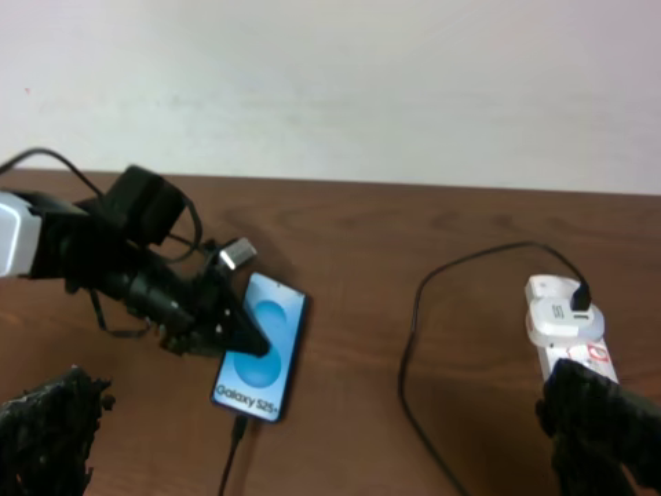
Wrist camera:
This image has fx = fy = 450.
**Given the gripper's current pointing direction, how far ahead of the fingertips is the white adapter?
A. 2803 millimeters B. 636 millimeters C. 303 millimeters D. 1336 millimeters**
C

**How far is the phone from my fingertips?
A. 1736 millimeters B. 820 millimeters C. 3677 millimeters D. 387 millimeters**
D

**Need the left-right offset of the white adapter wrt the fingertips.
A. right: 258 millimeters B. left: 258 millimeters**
A

